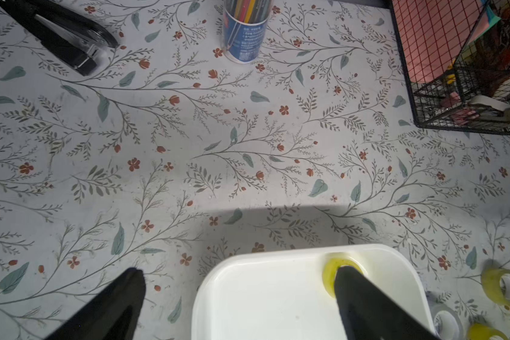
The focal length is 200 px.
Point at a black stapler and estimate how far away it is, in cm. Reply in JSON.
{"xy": [41, 15], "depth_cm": 28.7}
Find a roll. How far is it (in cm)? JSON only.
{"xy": [447, 325], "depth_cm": 27.5}
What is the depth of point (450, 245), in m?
0.30
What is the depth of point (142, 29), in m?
0.33
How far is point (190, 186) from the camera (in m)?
0.28
